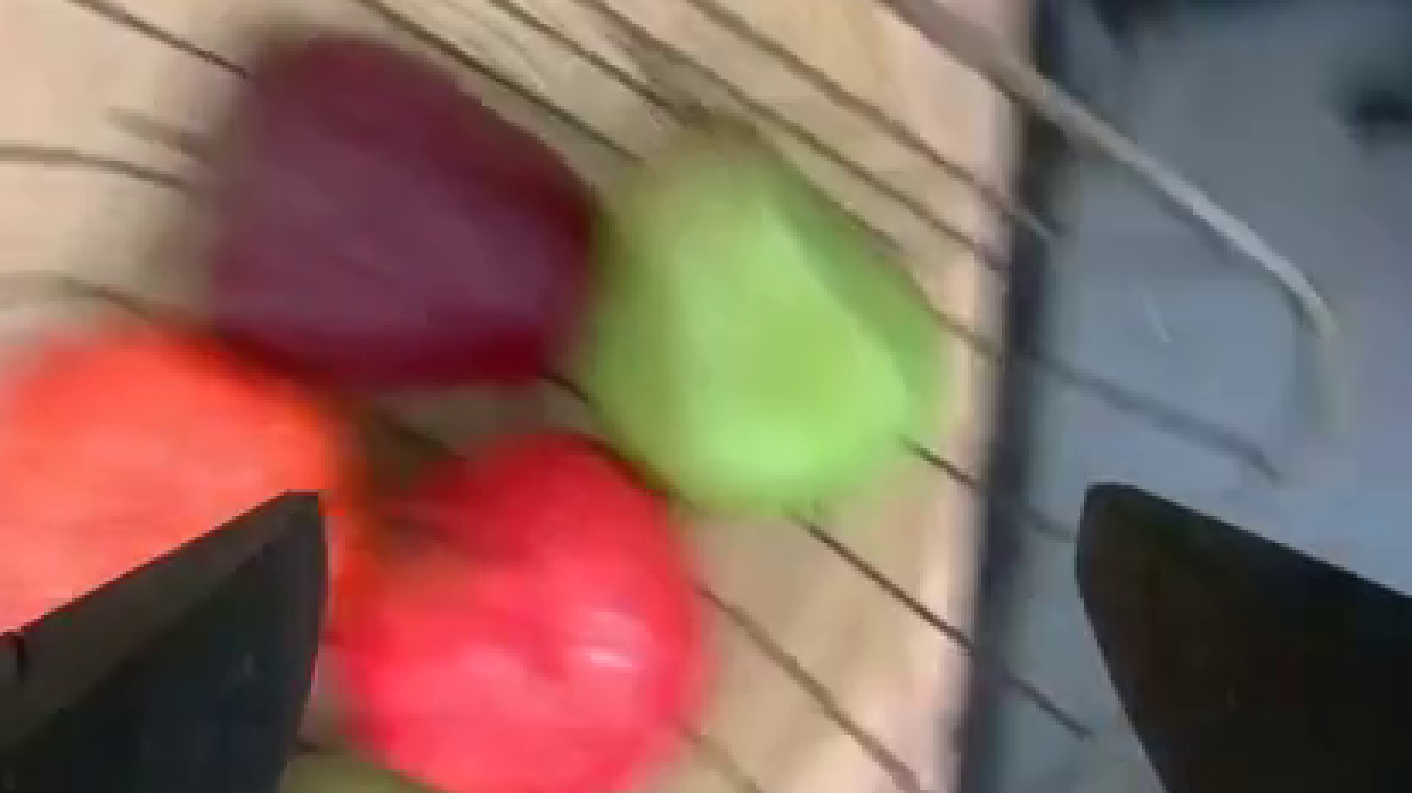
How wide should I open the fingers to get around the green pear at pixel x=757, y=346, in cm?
Roughly 7.9 cm

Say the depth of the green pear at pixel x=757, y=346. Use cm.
Roughly 21.2 cm

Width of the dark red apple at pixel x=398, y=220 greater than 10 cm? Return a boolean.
False

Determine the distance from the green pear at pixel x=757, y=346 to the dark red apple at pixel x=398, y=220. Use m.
Roughly 0.071 m

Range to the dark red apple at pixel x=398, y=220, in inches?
Roughly 8.1 in

